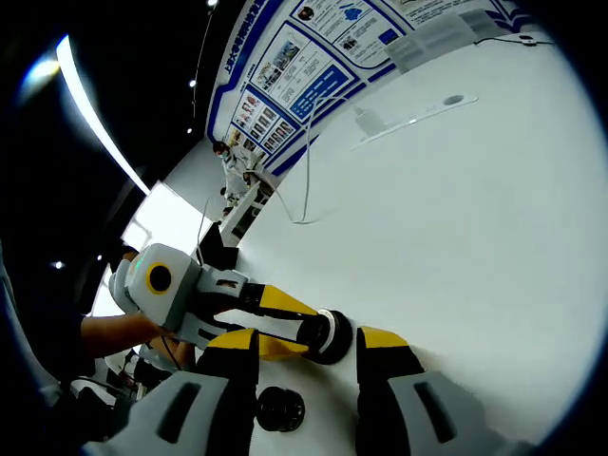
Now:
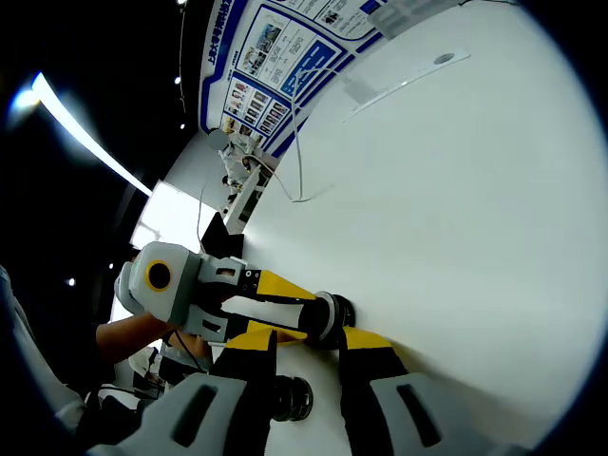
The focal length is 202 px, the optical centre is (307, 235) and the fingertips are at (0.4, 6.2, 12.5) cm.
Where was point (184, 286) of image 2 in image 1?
[182, 293]
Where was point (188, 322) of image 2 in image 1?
[182, 329]
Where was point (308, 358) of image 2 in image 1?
[301, 372]
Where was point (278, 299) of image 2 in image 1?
[279, 314]
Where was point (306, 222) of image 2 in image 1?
[307, 244]
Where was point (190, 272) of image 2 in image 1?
[189, 279]
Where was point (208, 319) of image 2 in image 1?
[205, 328]
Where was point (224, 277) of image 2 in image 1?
[225, 289]
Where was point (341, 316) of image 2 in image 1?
[341, 332]
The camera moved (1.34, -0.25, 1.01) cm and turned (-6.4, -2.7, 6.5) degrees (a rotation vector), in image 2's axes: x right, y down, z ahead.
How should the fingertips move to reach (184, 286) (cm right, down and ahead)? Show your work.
Same point in image 1: (182, 293)
Lens distortion: too large to triangulate
Depth by eye ~ 14.9 cm
Right of the camera ~ -10.8 cm
Down from the camera ~ 4.5 cm
From the fingertips = (right, down, depth) - fingertips = (-10.8, 4.5, 14.9) - (0.4, 6.2, 12.5) = (-11.2, -1.7, 2.4) cm
Between the fingers? no
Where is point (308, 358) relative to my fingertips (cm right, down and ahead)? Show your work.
Same point in image 1: (301, 372)
Lens distortion: too large to triangulate
Depth by eye ~ 14.2 cm
Right of the camera ~ 0.0 cm
Down from the camera ~ 10.0 cm
From the fingertips = (right, down, depth) - fingertips = (0.0, 10.0, 14.2) - (0.4, 6.2, 12.5) = (-0.4, 3.8, 1.7) cm
Between the fingers? no
